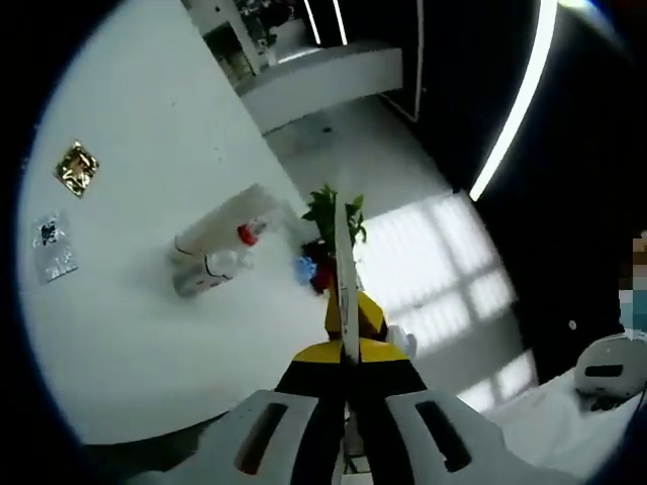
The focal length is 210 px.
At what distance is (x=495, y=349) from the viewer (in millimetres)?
1849

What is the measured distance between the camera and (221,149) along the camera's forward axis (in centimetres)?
51.0

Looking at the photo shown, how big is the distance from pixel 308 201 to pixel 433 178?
1.672 meters

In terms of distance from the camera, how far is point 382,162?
2712 millimetres

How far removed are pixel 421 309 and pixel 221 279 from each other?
87.95 inches

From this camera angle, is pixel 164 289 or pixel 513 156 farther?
pixel 513 156

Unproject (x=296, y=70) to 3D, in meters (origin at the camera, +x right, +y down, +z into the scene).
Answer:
(-0.572, -2.131, 1.846)

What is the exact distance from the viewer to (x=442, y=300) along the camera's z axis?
2.146 m

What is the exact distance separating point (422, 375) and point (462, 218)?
1915 millimetres

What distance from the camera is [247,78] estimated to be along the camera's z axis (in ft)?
6.434

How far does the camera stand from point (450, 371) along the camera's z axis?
1887mm

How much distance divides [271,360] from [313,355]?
0.391 m

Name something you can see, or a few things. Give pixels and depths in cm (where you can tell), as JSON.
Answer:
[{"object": "clear bottle", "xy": [200, 277]}, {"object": "silvery sachet", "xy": [49, 248]}, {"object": "gold sachet", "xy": [76, 167]}, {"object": "white table", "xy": [121, 333]}, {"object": "red-capped bottle", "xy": [246, 234], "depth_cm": 27.3}, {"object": "person", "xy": [634, 293]}]

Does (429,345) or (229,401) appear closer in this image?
(229,401)

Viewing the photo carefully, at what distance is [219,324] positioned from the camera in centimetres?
30.0

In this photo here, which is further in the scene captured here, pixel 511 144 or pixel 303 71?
pixel 303 71

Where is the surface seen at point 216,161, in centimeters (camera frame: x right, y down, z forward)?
(-34.1, -23.3, 46.3)

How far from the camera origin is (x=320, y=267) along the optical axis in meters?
1.028
